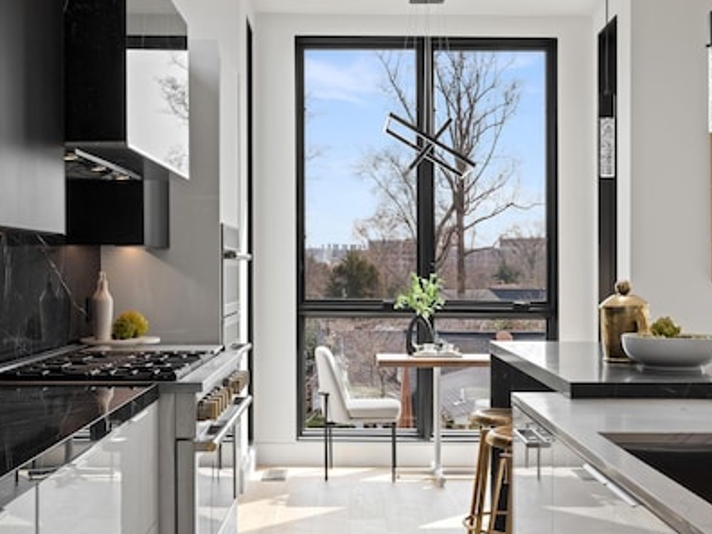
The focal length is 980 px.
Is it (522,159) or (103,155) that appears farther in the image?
(522,159)

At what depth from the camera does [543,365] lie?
10.0 feet

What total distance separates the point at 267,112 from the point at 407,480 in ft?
8.20

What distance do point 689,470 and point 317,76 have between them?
478 centimetres

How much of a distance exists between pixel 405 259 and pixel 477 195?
25.1 inches

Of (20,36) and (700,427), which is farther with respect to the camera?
(20,36)

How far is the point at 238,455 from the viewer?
13.1 ft

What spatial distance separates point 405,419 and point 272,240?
148 cm

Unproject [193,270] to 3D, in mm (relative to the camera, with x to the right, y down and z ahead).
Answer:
(-749, 17, 4505)

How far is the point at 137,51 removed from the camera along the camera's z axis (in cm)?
311

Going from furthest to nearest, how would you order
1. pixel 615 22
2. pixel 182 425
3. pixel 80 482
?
pixel 615 22, pixel 182 425, pixel 80 482

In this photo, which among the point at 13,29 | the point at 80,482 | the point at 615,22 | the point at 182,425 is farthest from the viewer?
the point at 615,22

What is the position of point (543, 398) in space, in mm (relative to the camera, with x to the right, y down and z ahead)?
(522, 365, 2706)

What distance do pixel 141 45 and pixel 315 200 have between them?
10.9ft

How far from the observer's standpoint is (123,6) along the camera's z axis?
298 cm

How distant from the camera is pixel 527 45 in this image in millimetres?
6456

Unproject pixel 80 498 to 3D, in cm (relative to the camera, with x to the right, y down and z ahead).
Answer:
(-58, 49, 204)

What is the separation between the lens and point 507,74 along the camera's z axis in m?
6.49

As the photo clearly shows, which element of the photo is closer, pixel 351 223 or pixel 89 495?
pixel 89 495

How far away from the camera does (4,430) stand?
1993 millimetres

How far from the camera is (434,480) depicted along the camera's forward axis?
5852 mm

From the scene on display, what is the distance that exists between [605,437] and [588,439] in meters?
0.07

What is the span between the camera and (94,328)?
4.31 m
